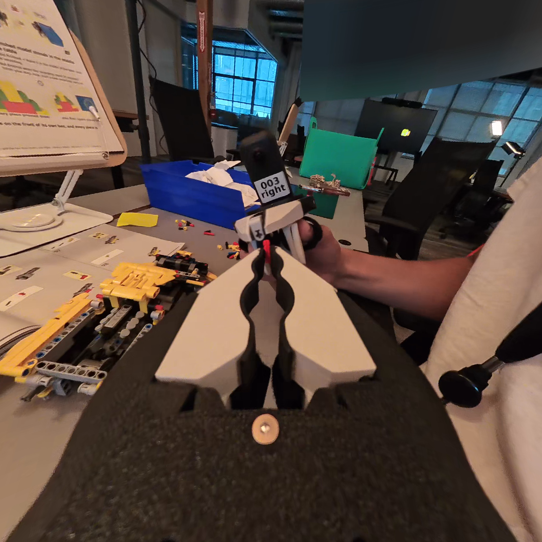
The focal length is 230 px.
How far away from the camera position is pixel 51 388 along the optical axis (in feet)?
0.635

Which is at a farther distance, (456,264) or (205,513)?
(456,264)

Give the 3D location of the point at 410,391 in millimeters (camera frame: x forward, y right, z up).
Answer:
(61, 37, -32)

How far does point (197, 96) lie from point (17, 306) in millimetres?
1713

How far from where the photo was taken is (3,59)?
32.3cm

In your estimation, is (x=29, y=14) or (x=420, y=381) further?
(x=29, y=14)

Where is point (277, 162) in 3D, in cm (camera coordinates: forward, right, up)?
(27.2, 0.8, 13.0)

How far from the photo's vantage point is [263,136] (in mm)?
257

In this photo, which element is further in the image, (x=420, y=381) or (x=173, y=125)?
(x=173, y=125)

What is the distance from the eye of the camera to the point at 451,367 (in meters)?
0.250

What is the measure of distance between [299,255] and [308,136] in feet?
4.517

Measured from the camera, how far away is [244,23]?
4.274 metres

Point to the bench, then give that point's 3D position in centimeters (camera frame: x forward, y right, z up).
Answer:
[198, 196], at (54.7, -17.6, 18.0)

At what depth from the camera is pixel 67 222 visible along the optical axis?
462mm

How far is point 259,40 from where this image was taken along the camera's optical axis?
4.849 m

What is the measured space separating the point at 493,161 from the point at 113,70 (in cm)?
567.9

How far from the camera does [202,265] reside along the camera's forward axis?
14.72 inches

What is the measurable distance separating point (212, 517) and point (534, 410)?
0.252 m
